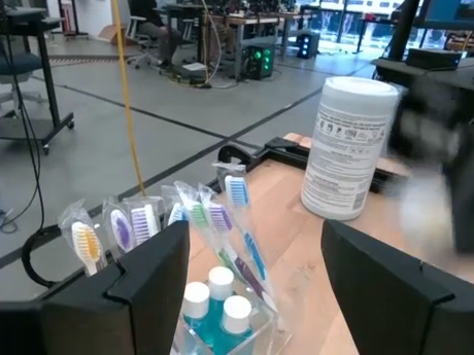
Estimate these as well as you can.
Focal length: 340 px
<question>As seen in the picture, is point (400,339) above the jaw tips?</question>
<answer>No.</answer>
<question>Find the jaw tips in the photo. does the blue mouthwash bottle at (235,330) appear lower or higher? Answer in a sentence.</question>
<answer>The blue mouthwash bottle at (235,330) is lower in the photo.</answer>
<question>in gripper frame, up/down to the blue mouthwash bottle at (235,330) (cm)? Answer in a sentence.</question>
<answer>In the gripper frame, the vertical correction needed to align with the blue mouthwash bottle at (235,330) is 16.0cm down.</answer>
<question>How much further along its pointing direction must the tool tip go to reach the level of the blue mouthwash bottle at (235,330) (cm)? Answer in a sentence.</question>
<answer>The axial distance from the jaws to the blue mouthwash bottle at (235,330) is 11.6cm.</answer>
